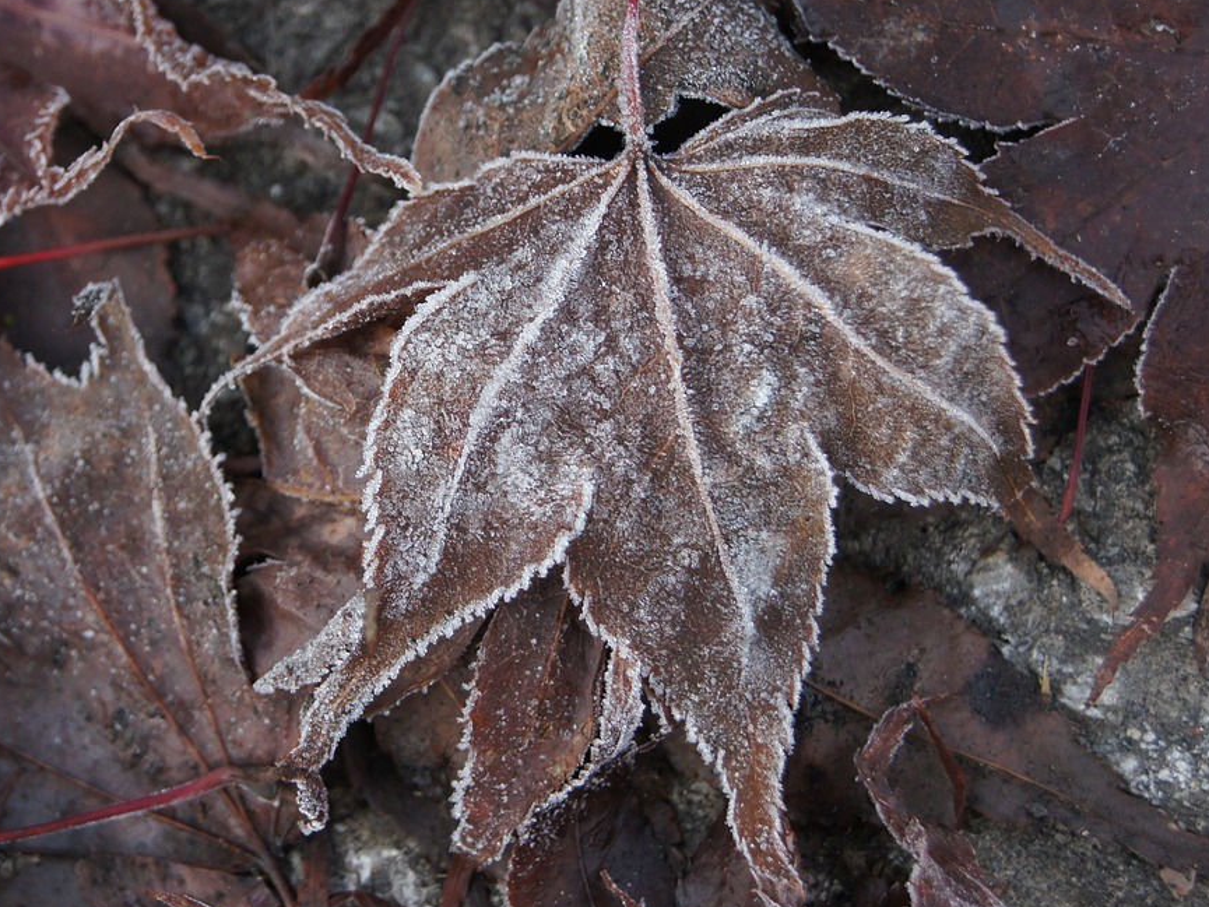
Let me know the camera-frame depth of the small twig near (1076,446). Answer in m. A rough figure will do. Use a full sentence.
From the viewpoint of this photo, the small twig near (1076,446) is 0.13 meters away.
